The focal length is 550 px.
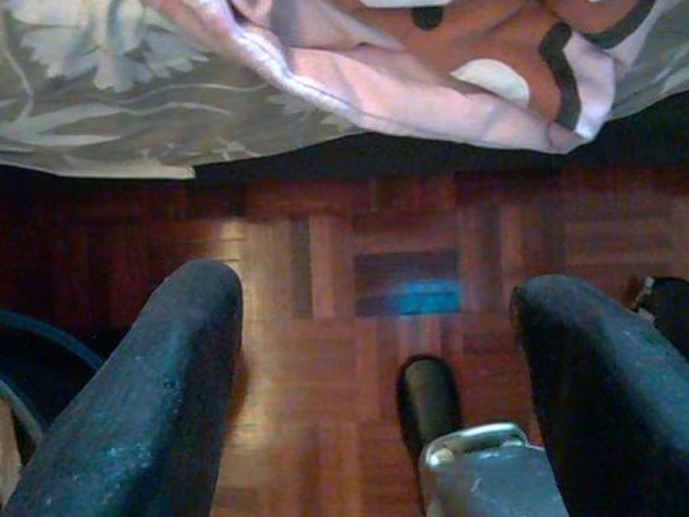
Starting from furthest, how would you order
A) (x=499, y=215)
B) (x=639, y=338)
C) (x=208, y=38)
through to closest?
1. (x=499, y=215)
2. (x=208, y=38)
3. (x=639, y=338)

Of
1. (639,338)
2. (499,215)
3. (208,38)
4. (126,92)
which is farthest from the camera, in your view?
(499,215)

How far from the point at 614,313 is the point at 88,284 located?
2.337 feet

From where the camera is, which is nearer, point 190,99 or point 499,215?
point 190,99

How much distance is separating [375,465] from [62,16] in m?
0.580

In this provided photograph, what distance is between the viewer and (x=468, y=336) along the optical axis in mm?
668

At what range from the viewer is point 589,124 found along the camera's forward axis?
0.260m

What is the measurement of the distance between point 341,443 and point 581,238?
0.387m

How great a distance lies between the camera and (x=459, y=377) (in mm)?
667

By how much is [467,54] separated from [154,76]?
0.171 meters

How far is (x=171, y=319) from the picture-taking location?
0.242 ft

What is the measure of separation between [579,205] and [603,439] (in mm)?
644

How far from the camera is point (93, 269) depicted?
68.7 cm

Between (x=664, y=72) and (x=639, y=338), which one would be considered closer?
(x=639, y=338)

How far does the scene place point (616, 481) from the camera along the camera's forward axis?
6.7cm

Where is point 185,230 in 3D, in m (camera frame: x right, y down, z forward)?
(-0.201, -0.035, 0.681)

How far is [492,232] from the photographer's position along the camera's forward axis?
66.4 cm

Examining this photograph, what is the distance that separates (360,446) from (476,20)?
0.548 metres

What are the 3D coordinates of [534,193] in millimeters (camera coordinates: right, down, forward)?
(230, -78, 660)

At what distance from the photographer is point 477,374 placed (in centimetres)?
66.6

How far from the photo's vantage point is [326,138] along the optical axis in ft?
1.333

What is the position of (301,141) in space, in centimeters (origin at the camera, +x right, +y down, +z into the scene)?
(-3.3, -8.7, 40.7)

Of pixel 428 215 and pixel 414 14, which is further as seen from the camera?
pixel 428 215
